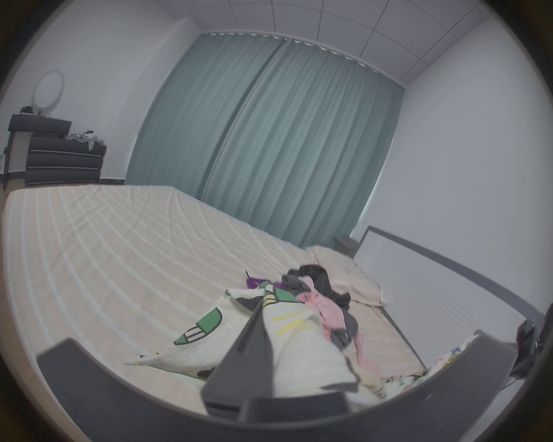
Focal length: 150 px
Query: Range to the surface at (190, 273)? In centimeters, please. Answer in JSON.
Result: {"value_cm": 45.9}
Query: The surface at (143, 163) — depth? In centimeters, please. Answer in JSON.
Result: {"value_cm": 162.5}
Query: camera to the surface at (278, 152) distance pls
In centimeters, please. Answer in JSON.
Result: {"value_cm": 149.5}
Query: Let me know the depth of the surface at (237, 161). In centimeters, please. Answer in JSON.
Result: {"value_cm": 153.7}
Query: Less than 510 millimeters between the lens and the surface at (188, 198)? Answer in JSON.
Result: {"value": false}
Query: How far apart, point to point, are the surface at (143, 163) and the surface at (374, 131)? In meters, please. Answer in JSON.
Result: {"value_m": 3.068}
